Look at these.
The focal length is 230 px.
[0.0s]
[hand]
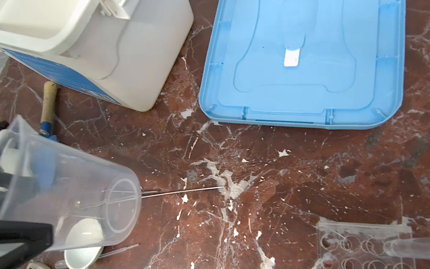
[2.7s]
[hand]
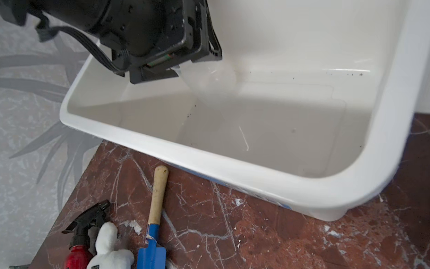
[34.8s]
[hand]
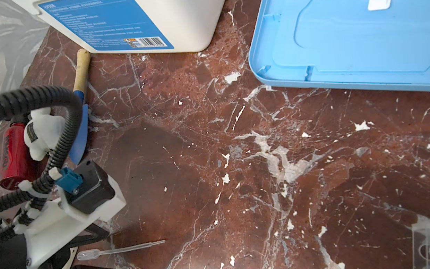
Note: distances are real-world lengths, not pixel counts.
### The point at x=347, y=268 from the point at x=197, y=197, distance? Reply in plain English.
Looks like 6.3 inches.

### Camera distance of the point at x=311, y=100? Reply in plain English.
About 10.1 inches from the camera.

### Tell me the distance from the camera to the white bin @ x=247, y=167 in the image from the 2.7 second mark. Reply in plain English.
Approximately 5.0 inches.

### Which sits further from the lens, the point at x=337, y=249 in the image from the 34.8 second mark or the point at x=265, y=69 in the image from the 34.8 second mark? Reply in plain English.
The point at x=265, y=69 in the image from the 34.8 second mark, by depth.

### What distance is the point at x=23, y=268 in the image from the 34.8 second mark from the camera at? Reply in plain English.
It's 7.2 inches away.

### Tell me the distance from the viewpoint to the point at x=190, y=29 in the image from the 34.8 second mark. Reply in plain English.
Somewhere near 12.4 inches.

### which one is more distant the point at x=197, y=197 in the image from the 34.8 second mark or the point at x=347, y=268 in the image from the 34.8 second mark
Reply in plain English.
The more distant is the point at x=197, y=197 in the image from the 34.8 second mark.

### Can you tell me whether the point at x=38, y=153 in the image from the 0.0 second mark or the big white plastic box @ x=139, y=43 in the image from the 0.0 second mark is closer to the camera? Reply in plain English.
Should be the point at x=38, y=153 in the image from the 0.0 second mark.

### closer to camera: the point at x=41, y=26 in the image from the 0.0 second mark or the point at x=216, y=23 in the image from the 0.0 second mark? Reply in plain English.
Should be the point at x=216, y=23 in the image from the 0.0 second mark.

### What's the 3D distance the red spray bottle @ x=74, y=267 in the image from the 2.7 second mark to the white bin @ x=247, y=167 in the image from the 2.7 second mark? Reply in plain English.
It's about 14.1 inches.

